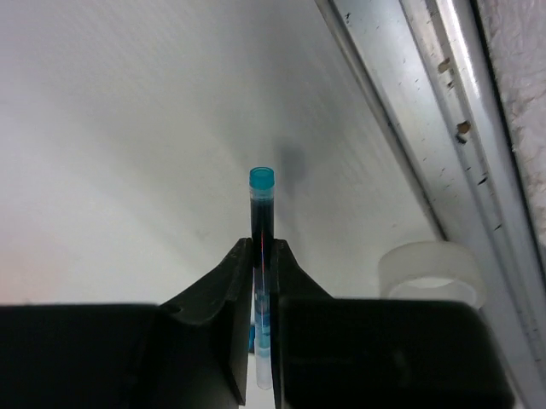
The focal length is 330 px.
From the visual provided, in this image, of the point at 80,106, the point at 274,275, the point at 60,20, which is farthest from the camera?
the point at 80,106

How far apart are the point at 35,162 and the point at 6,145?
1.4 cm

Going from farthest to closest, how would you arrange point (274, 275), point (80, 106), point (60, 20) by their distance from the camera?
point (80, 106) > point (60, 20) > point (274, 275)

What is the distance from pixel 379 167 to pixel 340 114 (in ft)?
0.100

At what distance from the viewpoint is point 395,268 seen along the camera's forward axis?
174mm

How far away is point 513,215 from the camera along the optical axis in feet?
0.488

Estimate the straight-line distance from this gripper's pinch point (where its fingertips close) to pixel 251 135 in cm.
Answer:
4.8

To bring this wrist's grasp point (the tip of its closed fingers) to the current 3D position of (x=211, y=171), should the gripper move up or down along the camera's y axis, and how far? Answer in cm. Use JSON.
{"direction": "up", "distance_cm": 3.4}

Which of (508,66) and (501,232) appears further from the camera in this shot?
(501,232)

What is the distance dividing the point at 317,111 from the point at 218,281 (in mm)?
76

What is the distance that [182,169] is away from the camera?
161 millimetres

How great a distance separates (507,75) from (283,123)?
3.04 inches

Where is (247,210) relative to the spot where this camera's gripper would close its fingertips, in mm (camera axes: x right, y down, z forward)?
(-8, -16, 24)

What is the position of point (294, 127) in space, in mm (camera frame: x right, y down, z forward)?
(8, -33, 136)

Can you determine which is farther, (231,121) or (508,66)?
(231,121)

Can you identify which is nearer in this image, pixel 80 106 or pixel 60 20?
pixel 60 20

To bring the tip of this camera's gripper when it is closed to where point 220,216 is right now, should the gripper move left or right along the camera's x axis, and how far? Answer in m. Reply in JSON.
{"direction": "left", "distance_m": 0.024}

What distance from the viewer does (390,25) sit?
106mm

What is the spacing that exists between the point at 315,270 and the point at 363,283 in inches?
1.22

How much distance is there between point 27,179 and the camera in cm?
18.2

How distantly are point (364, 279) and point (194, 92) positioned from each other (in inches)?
5.54

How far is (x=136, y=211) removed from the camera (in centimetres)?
18.8

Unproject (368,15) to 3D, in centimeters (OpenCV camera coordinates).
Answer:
(3.0, -6.1, 10.5)

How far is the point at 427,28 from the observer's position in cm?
10.5

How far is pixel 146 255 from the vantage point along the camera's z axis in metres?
0.216

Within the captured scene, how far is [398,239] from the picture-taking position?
172 mm

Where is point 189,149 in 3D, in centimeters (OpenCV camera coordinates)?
(-3.9, -2.7, 15.2)
